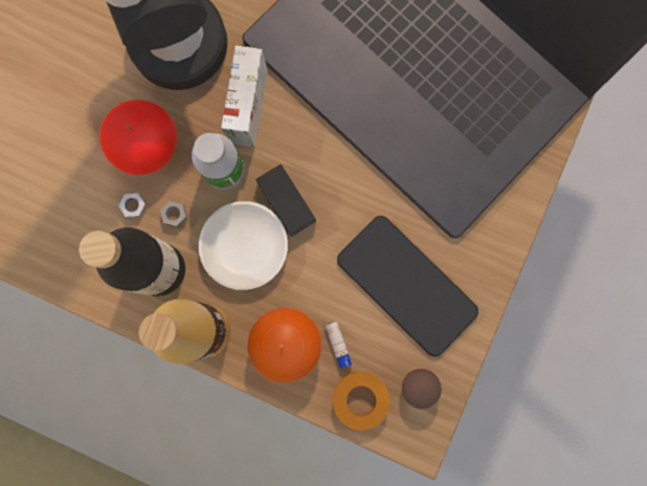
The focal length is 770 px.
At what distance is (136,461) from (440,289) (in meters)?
0.83

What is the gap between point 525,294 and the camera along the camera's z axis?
1.47 metres

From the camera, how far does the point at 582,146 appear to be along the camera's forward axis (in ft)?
4.91

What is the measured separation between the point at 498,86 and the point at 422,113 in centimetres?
9.4

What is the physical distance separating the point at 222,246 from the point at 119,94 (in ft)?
0.71

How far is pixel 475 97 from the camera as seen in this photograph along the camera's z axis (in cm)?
88.2

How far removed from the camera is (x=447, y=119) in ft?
2.89

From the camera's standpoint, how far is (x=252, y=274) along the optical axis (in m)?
0.87

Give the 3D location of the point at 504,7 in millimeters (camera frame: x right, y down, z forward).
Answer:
(208, -270, 878)

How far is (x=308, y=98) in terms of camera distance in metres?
0.88

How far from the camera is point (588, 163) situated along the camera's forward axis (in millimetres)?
1494

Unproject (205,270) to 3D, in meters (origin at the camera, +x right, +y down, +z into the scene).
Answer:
(-0.132, 0.031, 0.876)

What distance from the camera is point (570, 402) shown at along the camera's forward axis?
144.5 centimetres
